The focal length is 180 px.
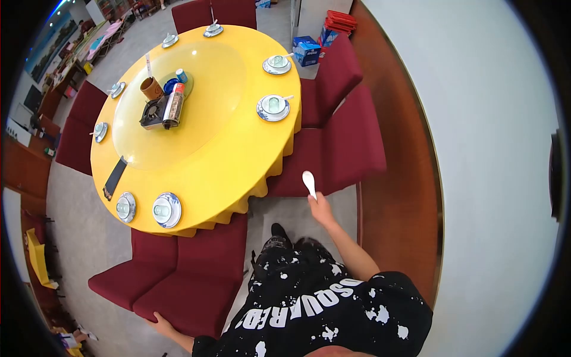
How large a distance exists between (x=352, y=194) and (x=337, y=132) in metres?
0.911

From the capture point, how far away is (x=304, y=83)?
1298mm

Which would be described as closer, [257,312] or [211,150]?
[257,312]

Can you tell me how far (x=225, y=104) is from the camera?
0.855 m

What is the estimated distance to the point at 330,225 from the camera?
0.532 meters

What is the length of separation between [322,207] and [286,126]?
438 millimetres

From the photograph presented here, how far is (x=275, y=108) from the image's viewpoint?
0.826m

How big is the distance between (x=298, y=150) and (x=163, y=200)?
0.803 m

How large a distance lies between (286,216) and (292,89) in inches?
38.84

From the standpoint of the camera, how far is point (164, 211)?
689mm

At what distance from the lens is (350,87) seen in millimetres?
816

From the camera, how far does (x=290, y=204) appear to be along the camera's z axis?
1495 millimetres

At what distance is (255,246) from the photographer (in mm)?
1426

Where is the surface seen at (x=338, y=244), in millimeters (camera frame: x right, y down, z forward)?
(163, 203, 503)

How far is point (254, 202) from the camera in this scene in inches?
58.19

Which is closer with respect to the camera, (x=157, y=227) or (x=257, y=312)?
(x=257, y=312)

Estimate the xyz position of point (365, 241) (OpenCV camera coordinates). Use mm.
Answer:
(653, 516, 1303)

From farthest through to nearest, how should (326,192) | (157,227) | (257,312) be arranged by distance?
(326,192) > (157,227) > (257,312)

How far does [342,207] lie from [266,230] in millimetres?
711

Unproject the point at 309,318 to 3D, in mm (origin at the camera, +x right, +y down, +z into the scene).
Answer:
(39, 211, 211)

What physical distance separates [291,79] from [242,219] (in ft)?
2.708

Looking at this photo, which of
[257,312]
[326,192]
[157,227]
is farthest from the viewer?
[326,192]
